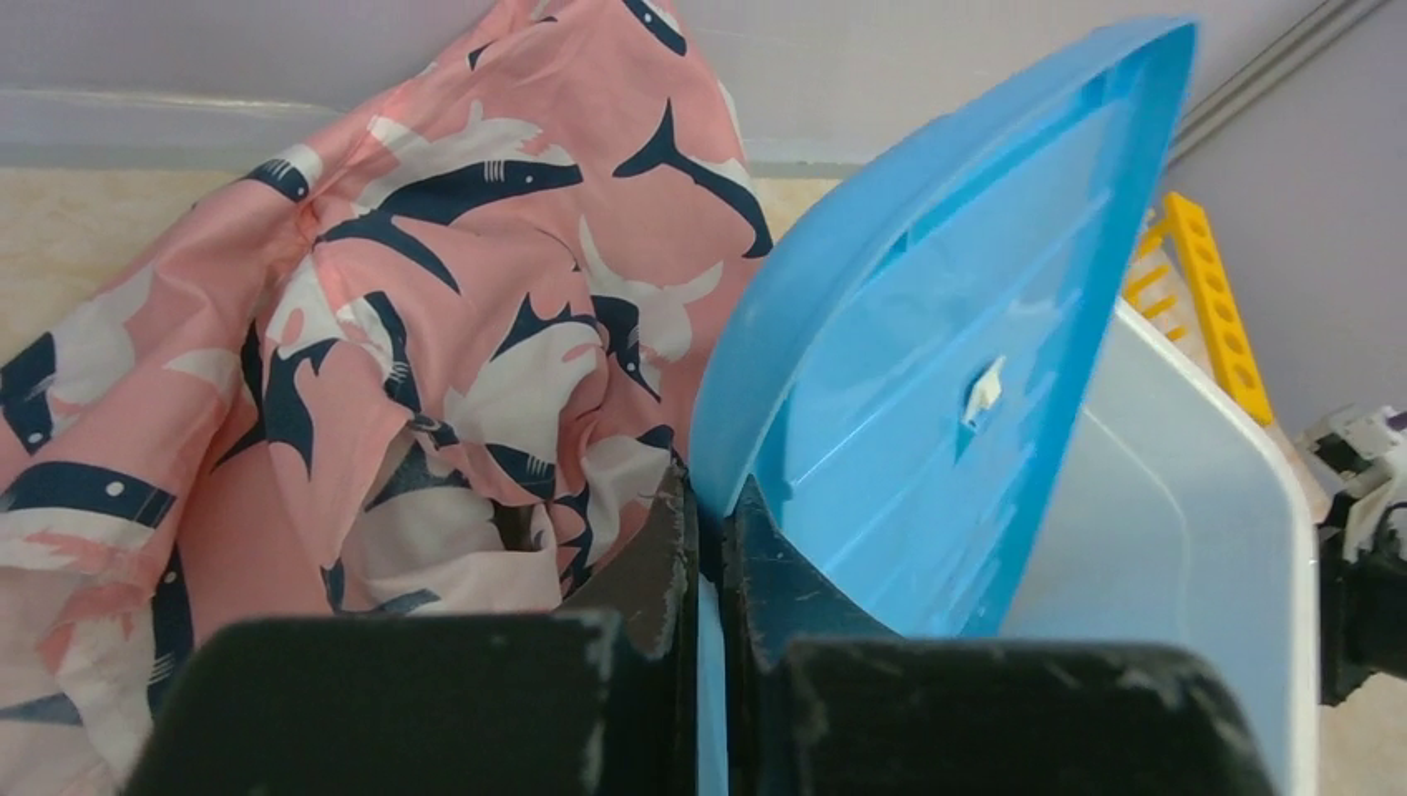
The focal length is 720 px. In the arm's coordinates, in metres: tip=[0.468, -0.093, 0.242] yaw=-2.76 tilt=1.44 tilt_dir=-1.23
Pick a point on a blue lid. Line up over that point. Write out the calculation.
Blue lid: at (901, 365)
Where the gripper would land: (715, 490)
Gap right in the image ≈ 0.044 m
Gap up in the image ≈ 0.036 m
Image right, in the arm's axes = (cos(yaw), sin(yaw)) = (cos(-2.76), sin(-2.76)) = (-0.928, -0.372)
Image up, in the arm's axes = (-sin(yaw), cos(yaw)) = (0.372, -0.928)
Move = gap right × image right + gap up × image up = 0.044 × (-0.928, -0.372) + 0.036 × (0.372, -0.928) = (-0.027, -0.050) m
Target = tip + move = (0.468, -0.093) + (-0.027, -0.050) = (0.441, -0.143) m
Length of the move = √((-0.027)² + (-0.050)²) = 0.057 m
Lined up to begin with (within 0.02 m)? 0.057 ≥ 0.02, so no
